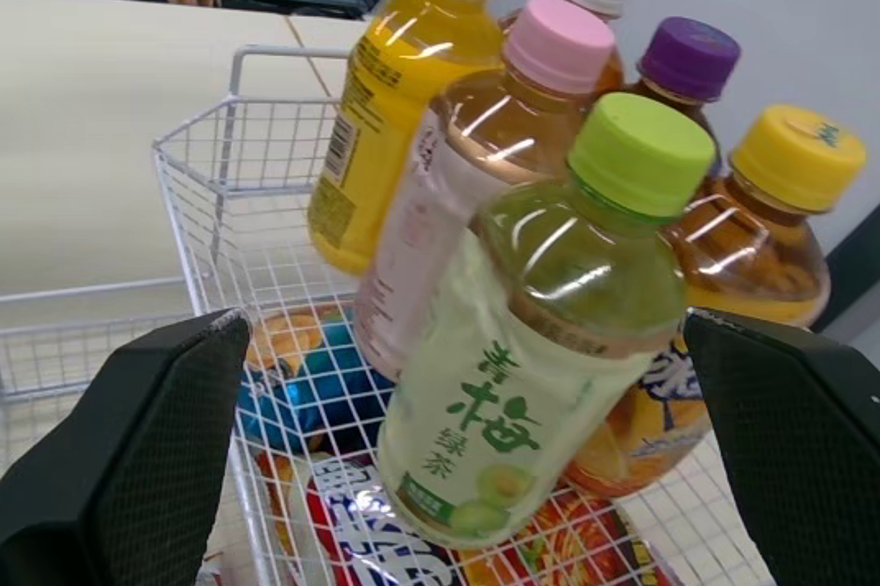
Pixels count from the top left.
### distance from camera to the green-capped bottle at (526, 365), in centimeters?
16.1 cm

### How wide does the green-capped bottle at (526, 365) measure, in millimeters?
57 mm

